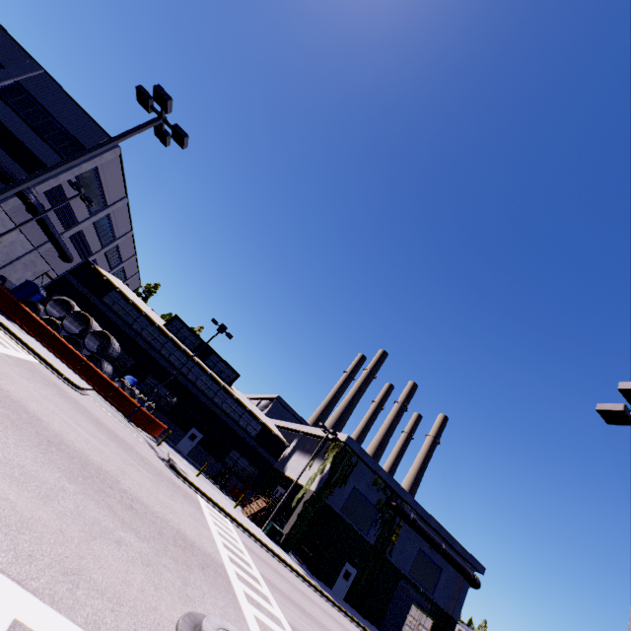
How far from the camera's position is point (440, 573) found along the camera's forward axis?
1283 inches

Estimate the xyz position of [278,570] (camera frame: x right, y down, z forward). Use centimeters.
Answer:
(-219, 1511, 1870)

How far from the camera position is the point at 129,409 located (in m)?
24.3

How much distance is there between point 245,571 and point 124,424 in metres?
13.9

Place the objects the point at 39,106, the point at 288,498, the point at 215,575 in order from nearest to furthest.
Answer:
the point at 215,575
the point at 39,106
the point at 288,498

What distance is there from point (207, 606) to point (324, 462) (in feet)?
81.8

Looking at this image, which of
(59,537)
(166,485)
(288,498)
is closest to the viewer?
(59,537)

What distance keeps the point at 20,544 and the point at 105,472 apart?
6.42m

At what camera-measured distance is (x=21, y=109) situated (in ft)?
82.2

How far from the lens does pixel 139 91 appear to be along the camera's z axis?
11859 millimetres

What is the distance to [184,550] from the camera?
9.82 metres

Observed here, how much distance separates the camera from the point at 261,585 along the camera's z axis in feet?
43.0

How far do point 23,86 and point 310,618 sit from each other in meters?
41.3

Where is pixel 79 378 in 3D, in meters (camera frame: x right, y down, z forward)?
(-16.91, 4.48, 22.59)

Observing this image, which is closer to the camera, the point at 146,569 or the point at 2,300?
the point at 146,569

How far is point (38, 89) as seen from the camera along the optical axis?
84.7 ft

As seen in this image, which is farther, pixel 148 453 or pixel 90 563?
pixel 148 453

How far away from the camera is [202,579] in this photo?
352 inches

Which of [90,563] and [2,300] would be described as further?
[2,300]

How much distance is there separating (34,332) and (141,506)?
19.7 metres

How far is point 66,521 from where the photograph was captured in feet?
20.6

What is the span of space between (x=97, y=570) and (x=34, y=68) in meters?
37.2

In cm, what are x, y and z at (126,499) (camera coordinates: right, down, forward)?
(-589, 573, 984)
